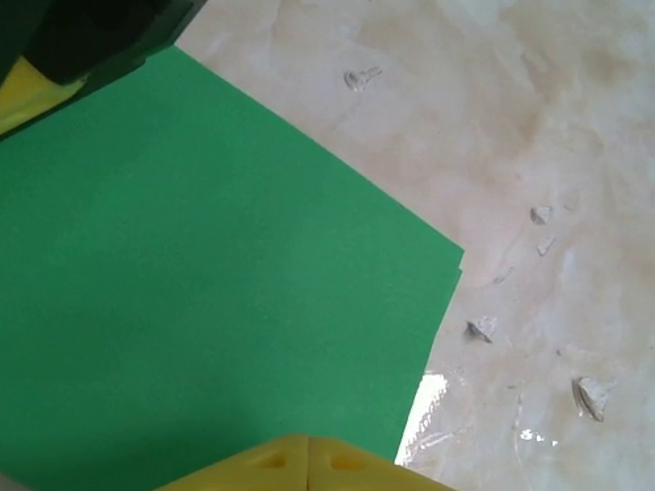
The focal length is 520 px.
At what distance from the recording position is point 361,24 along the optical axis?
0.159 m

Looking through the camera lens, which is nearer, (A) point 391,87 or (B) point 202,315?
(B) point 202,315

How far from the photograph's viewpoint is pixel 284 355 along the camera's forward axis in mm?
116

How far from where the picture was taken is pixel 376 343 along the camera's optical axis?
127 millimetres

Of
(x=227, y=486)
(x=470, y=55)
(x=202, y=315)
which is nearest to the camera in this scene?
(x=227, y=486)

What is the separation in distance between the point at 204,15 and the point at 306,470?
11.4cm

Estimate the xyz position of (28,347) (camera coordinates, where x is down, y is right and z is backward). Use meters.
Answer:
(0.019, -0.057, -0.094)

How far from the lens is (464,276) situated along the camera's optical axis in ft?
0.479

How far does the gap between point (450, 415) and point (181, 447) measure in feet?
0.221

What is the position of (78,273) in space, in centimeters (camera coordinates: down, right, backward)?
(0.6, -5.0, -10.2)

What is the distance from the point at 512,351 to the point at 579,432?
0.102 ft

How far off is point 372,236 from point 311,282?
0.89 inches

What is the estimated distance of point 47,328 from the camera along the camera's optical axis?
0.316ft

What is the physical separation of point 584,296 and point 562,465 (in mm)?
53

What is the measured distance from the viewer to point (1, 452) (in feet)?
0.285

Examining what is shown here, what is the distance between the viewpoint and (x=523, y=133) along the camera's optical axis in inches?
6.96

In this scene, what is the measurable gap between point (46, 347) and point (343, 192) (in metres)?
0.079

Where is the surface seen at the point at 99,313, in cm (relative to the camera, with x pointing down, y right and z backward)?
(1.4, -4.6, -10.1)

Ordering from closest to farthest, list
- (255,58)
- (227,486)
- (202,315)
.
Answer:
(227,486), (202,315), (255,58)

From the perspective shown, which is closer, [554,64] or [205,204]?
[205,204]

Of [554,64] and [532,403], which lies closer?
[532,403]

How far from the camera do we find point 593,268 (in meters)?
0.171

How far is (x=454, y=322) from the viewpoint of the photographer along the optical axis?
139mm
